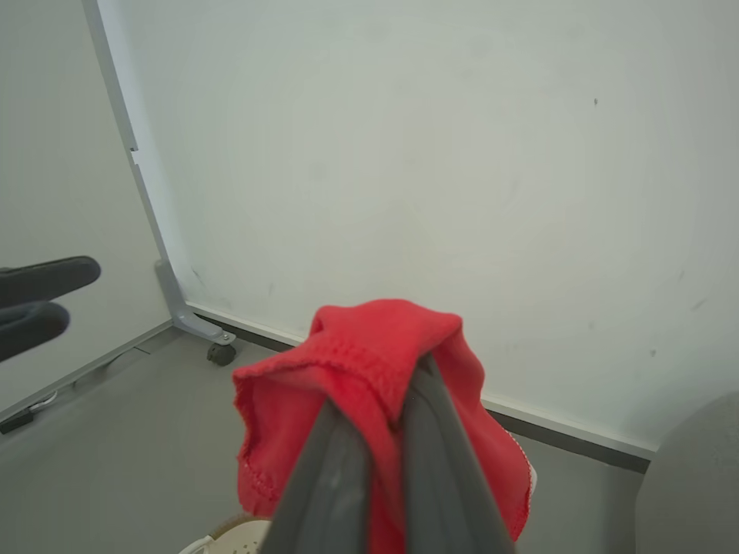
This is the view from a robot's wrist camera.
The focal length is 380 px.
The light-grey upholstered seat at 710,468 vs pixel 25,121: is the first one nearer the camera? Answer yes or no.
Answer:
yes
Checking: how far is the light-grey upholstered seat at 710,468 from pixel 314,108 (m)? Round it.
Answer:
Around 0.72m.
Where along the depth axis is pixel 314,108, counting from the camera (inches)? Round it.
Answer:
Around 26in.
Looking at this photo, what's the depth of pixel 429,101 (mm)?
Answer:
I'd estimate 542mm.
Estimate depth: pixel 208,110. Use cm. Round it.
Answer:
That's 77cm.
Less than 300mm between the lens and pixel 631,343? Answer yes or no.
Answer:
no
